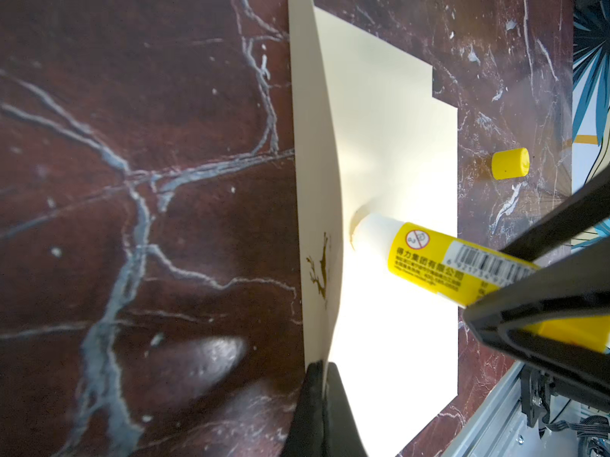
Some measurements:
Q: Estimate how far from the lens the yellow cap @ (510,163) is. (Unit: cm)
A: The depth is 23.0 cm.
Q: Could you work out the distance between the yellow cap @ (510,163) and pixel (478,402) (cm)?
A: Approximately 21.5 cm.
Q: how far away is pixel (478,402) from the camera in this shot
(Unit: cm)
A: That's 23.4 cm.
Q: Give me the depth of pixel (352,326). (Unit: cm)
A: Its depth is about 13.4 cm.
